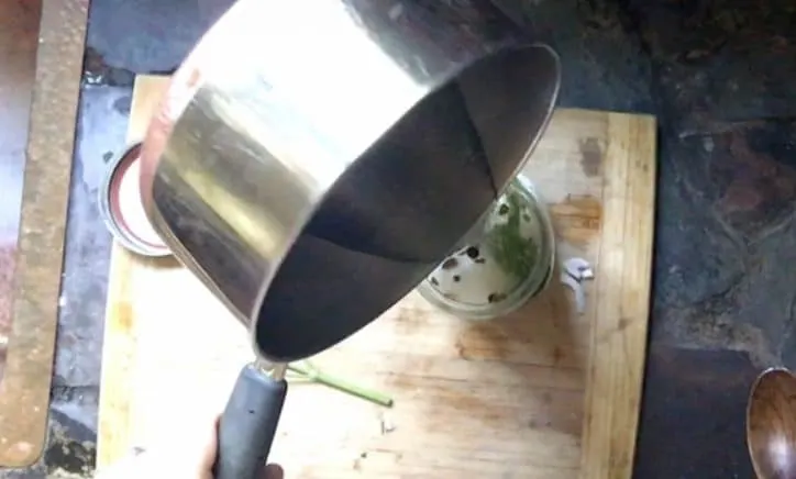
How wide does the wooden cutting board measure? Reply in plain English.
It measures about 33.9 centimetres.
What would you say the width of the green herb in jar at (x=512, y=238) is? Reply in plain English.
The green herb in jar at (x=512, y=238): about 2.8 centimetres.
How far into the scene is the metal jar lid, counting from the camera? Reply in plain English.
Maybe 110.5 centimetres.
